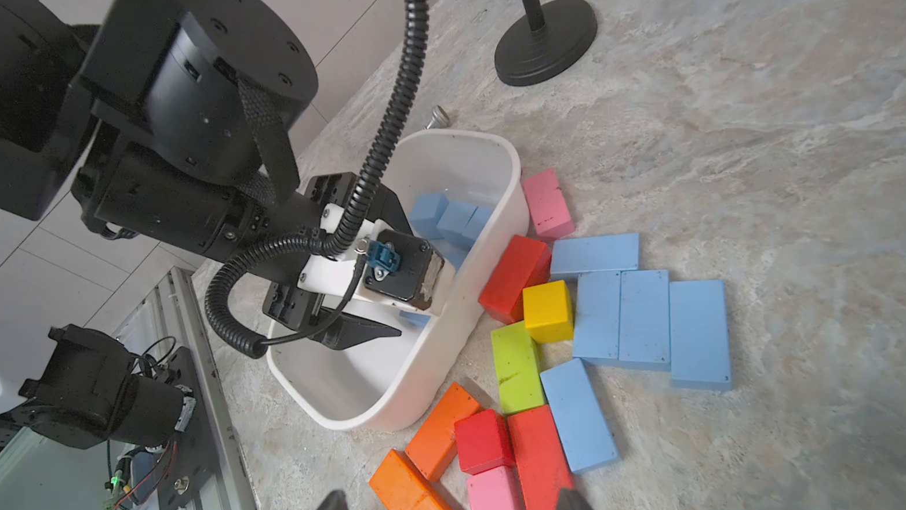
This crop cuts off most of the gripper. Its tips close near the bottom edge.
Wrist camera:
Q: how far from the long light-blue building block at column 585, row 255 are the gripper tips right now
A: 23.2 centimeters.
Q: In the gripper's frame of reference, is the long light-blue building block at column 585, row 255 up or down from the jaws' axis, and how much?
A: Down by 2.4 centimeters.
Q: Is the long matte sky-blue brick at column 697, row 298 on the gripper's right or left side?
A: Right.
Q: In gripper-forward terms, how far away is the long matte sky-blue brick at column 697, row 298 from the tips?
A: 15.2 centimeters.
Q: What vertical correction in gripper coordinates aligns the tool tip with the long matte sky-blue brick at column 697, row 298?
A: Down by 2.8 centimeters.
